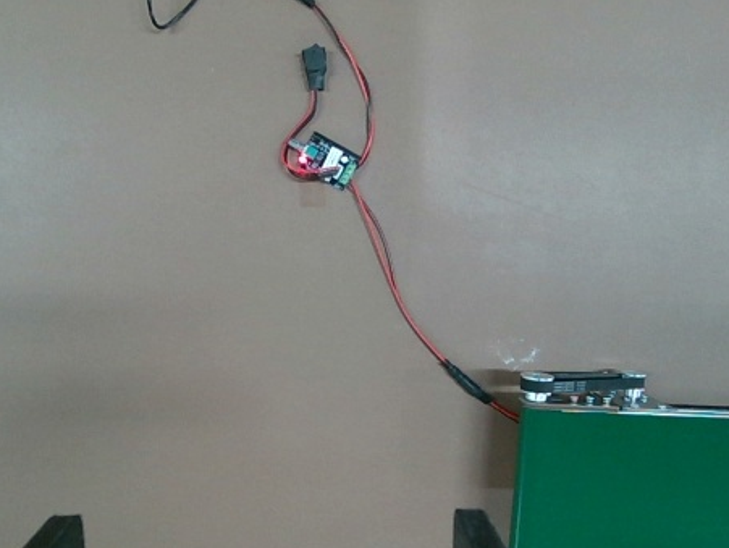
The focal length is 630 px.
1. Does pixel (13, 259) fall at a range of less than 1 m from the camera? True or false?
true
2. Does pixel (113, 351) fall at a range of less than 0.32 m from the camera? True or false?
false
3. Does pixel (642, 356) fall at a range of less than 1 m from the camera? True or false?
true
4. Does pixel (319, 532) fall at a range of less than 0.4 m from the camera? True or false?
false
